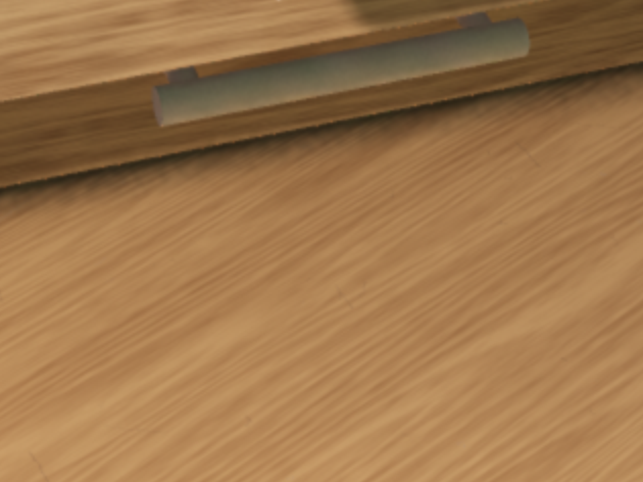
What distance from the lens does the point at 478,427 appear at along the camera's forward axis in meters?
0.557

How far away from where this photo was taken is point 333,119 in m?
0.618

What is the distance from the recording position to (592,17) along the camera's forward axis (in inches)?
24.60

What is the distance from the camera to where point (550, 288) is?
596mm

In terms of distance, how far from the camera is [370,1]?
1.530 ft

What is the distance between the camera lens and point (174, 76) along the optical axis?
555mm

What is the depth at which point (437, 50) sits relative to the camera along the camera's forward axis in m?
0.565

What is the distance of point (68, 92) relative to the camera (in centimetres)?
57.6

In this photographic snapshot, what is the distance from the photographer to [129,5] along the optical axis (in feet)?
1.456
